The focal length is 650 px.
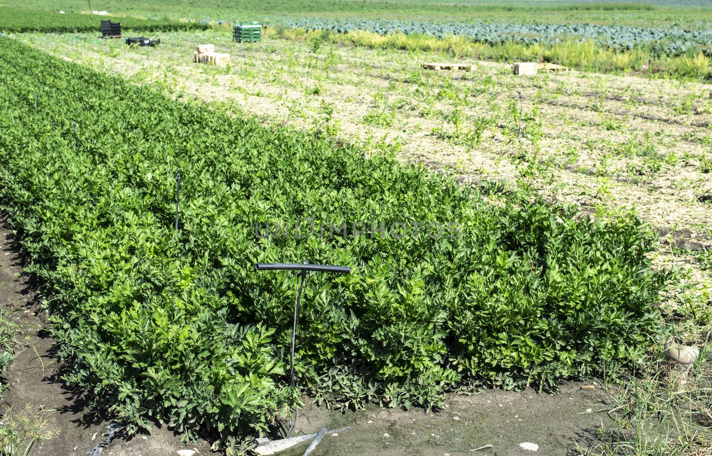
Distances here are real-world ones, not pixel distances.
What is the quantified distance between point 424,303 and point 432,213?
5.45ft

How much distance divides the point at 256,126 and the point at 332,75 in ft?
34.9

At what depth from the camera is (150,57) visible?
87.6 ft

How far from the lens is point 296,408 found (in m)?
4.34

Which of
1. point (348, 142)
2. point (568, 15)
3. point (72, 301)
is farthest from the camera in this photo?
point (568, 15)

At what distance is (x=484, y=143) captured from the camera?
11078 millimetres

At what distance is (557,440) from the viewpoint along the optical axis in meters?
4.14

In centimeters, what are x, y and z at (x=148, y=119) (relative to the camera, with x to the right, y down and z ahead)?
(-334, -175, 1039)

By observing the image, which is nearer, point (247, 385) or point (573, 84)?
point (247, 385)

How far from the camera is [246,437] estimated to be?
161 inches

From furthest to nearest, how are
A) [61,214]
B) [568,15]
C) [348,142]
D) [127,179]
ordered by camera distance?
[568,15]
[348,142]
[127,179]
[61,214]

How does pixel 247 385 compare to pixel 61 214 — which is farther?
pixel 61 214

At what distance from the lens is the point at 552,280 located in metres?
4.78

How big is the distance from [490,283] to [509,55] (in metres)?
21.4

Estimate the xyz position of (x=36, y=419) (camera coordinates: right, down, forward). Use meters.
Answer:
(-2.13, 1.28, 4.30)

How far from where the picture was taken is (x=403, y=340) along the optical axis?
4.43 m

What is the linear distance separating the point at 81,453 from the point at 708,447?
3.88 metres

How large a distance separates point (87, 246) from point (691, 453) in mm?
4686

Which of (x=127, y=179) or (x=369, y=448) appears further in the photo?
(x=127, y=179)

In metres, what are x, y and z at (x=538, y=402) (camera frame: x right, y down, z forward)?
(1.31, 1.25, 4.62)

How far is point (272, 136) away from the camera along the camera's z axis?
933 centimetres

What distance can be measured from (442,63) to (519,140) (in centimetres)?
1236

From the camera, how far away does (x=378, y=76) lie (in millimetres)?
20016
